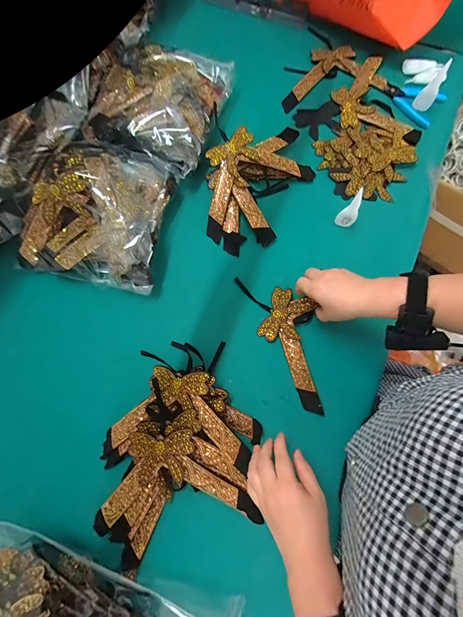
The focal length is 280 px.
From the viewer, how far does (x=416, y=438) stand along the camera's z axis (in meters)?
0.205

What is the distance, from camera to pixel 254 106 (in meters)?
0.603

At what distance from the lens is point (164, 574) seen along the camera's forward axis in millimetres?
413

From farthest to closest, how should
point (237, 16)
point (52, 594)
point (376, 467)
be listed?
1. point (237, 16)
2. point (52, 594)
3. point (376, 467)

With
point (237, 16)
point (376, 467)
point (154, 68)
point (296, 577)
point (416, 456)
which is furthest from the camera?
point (237, 16)

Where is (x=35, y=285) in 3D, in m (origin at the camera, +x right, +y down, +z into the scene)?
(-0.357, -0.042, 0.509)

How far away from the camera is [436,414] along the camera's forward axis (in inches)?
7.91

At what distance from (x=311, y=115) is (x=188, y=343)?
0.526m

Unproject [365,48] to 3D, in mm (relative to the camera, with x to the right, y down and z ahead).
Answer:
(281, -543, 582)

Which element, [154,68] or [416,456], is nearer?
[416,456]

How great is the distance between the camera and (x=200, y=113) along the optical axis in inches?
19.89

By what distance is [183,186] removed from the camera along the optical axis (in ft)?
1.792

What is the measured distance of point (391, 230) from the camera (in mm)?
536

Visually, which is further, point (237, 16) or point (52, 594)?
point (237, 16)

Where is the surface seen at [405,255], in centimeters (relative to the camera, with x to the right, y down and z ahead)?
(33.6, -10.3, 53.8)

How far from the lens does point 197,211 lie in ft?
1.764

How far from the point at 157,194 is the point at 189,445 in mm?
409

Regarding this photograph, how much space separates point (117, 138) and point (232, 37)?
0.369m

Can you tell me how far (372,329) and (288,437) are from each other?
8.89 inches

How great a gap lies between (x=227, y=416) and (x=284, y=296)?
222mm

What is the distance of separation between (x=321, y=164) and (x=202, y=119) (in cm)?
24.2

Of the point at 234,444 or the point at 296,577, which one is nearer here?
the point at 296,577

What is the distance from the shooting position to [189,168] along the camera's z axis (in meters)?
0.507
